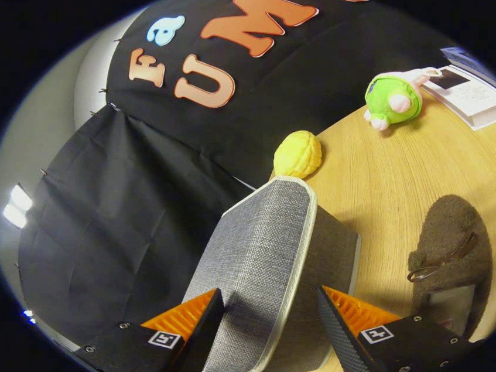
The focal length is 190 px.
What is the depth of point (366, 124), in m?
0.43
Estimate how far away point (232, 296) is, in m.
0.15
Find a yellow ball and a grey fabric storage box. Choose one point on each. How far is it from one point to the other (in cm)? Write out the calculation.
Yellow ball: pixel (298, 156), depth ≈ 48.6 cm
Grey fabric storage box: pixel (282, 249), depth ≈ 16.6 cm
Offset across the image ≈ 21.8 cm
Depth offset = 48.6 - 16.6 = 32.0 cm
Distance = √(offset across the image² + depth offset²) = √(21.8² + 32.0²) = 38.7 cm
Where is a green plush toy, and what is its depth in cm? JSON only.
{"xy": [392, 96], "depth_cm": 22.2}
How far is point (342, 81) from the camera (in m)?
0.49
